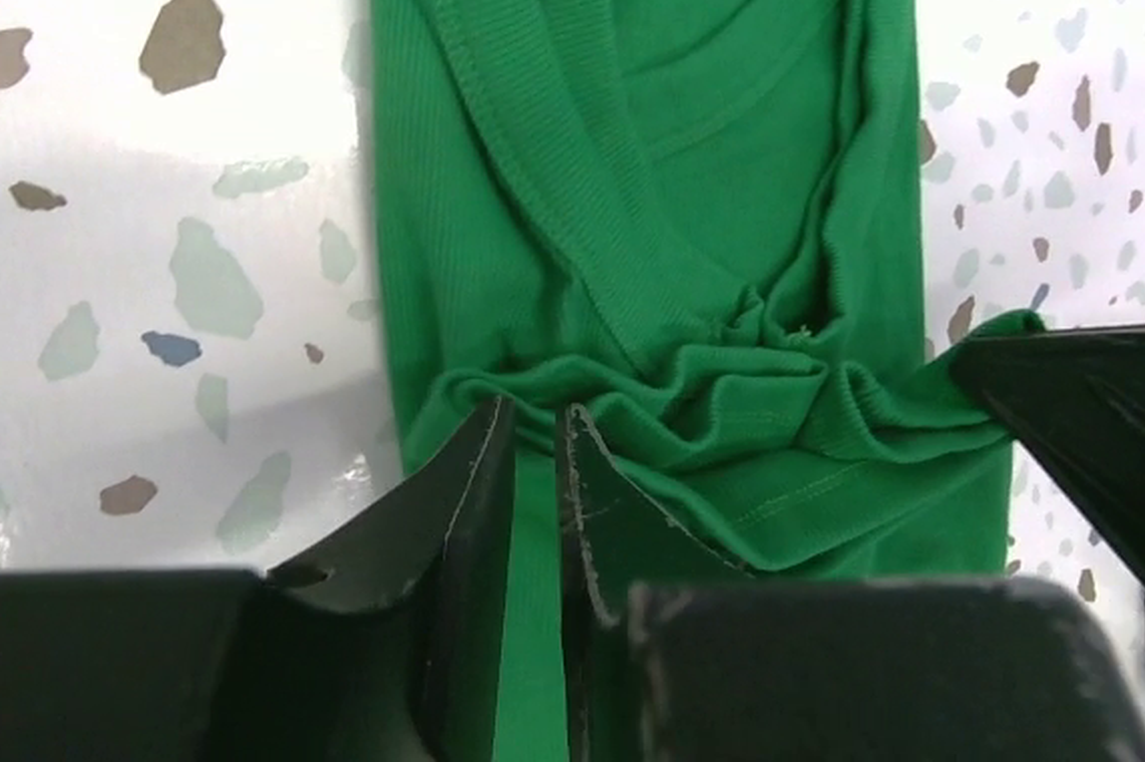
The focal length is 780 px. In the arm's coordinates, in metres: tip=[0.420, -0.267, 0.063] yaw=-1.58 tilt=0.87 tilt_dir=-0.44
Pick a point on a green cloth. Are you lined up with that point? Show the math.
Green cloth: at (646, 125)
Spot straight below the gripper: (474, 386)
Error right in the image: about 0.050 m
Error up in the image: about 0.062 m
Image right, in the arm's axes = (cos(yaw), sin(yaw)) = (cos(-1.58), sin(-1.58)) = (-0.009, -1.000)
Image up, in the arm's axes = (-sin(yaw), cos(yaw)) = (1.000, -0.009)
Move = error right * image right + error up * image up = 0.050 * (-0.009, -1.000) + 0.062 * (1.000, -0.009) = (0.062, -0.051) m
New position = tip + move = (0.420, -0.267) + (0.062, -0.051) = (0.482, -0.318) m
Length of the move = sqrt(0.062^2 + (-0.051)^2) = 0.080 m
Lined up (within 0.02 m)? 0.080 >= 0.02, so no
